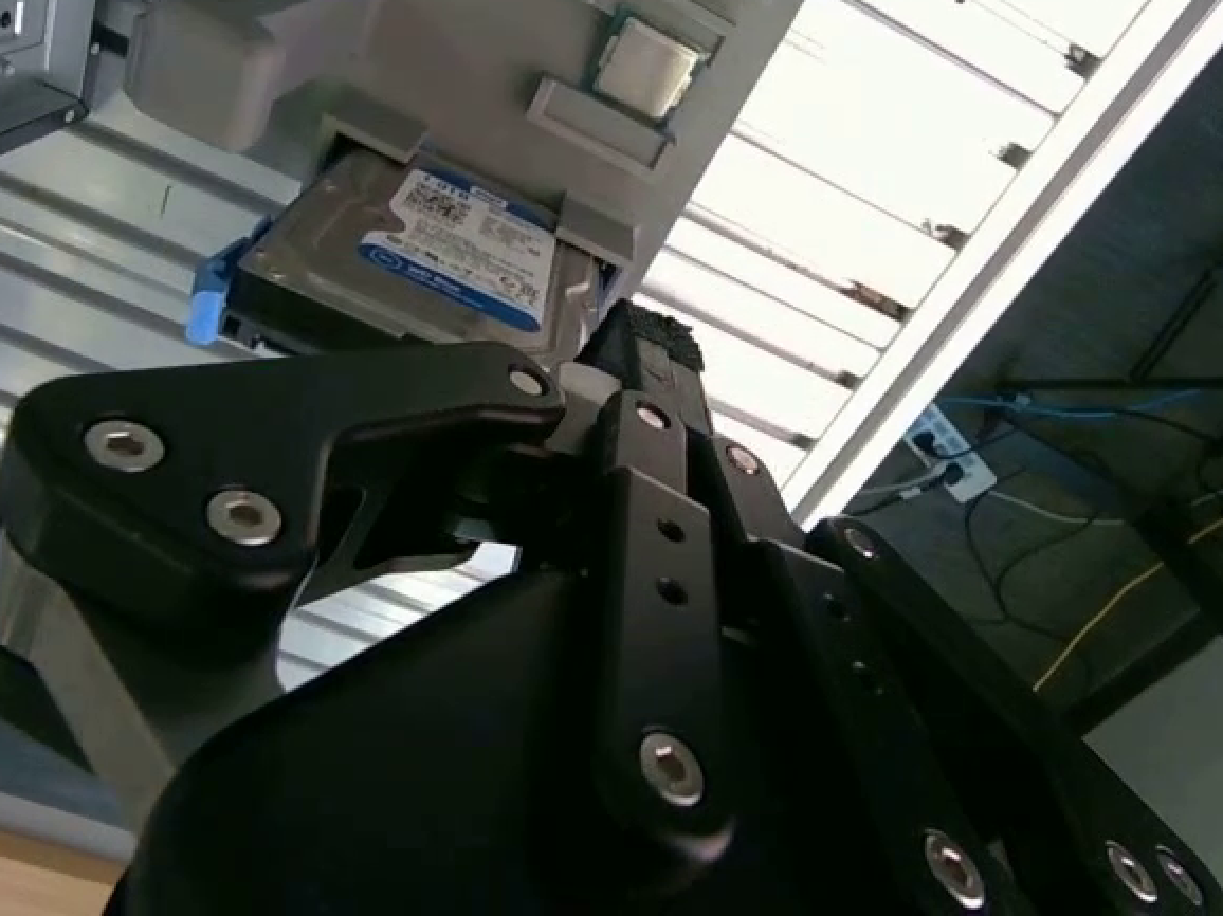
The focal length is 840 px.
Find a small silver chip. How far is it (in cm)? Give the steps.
Location: (648, 68)
Edges: (605, 49), (686, 89)
Apparent span = √((686 − 605)² + (89 − 49)²) = 90 px
Actual span ≈ 3.4 cm
Depth = focal length × actual span ÷ apparent span = 840 × 3.4 ÷ 90 = 31.7 cm
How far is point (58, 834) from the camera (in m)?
0.934
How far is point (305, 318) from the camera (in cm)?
22.0
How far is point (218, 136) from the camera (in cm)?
20.5
